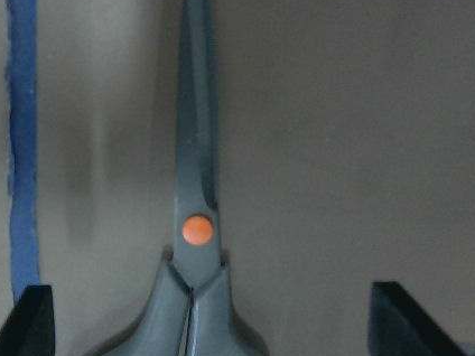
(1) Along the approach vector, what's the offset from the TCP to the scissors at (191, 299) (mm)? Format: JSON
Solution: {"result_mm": 24}
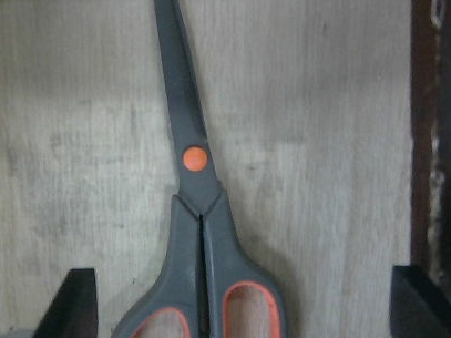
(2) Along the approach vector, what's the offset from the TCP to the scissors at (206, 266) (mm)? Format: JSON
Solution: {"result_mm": 44}
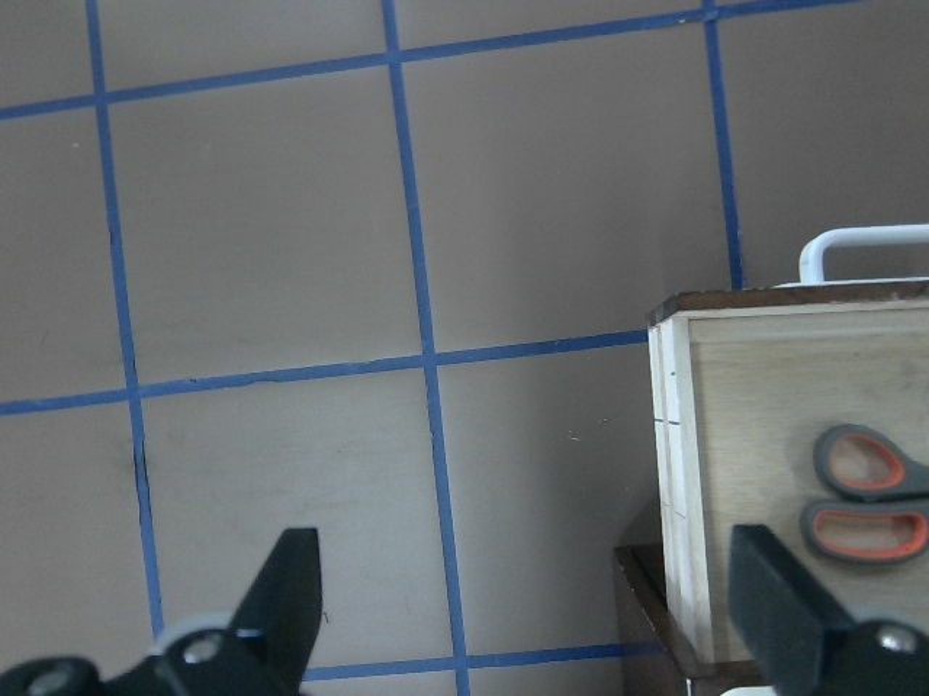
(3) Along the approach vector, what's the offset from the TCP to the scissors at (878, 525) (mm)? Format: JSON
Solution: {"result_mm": 210}
